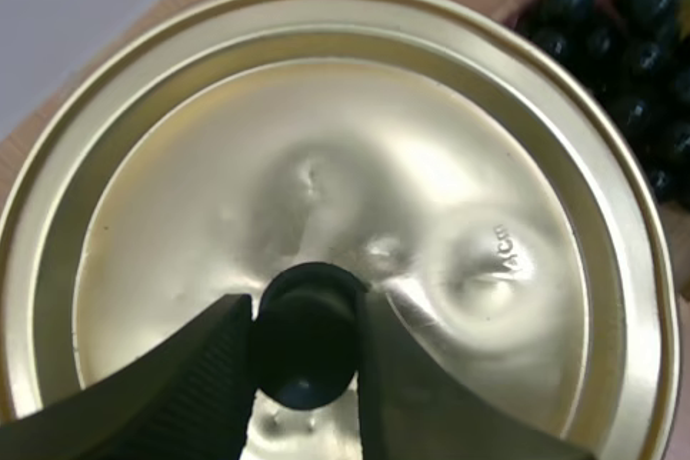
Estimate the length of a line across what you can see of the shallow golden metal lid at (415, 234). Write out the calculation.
Physical span ≈ 16.2 cm
Edges: (19, 180), (668, 269)
Apparent span = √((668 - 19)² + (269 - 180)²) = 655 px
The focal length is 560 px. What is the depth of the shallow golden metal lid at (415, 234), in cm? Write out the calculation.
Distance = focal length × physical span / apparent span = 560 × 16.2 / 655 = 13.9 cm
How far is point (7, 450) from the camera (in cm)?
6.1
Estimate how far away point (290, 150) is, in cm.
14.7
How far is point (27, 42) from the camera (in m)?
0.32
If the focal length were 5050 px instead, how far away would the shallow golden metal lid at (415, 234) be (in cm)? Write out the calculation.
Distance = focal length × physical span / apparent span = 5050 × 16.2 / 655 = 124.9 cm
